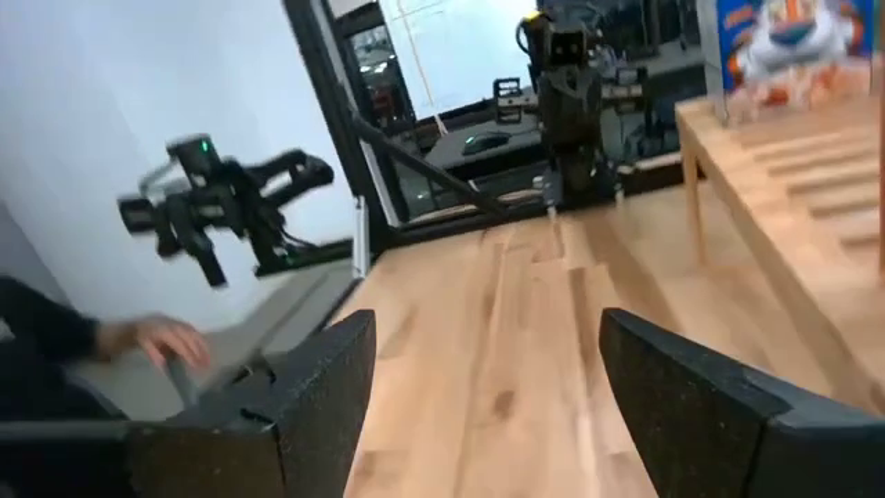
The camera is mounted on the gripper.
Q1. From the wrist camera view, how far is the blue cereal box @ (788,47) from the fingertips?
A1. 27.5 centimetres

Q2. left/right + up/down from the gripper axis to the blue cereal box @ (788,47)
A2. right 18.5 centimetres, then up 7.4 centimetres

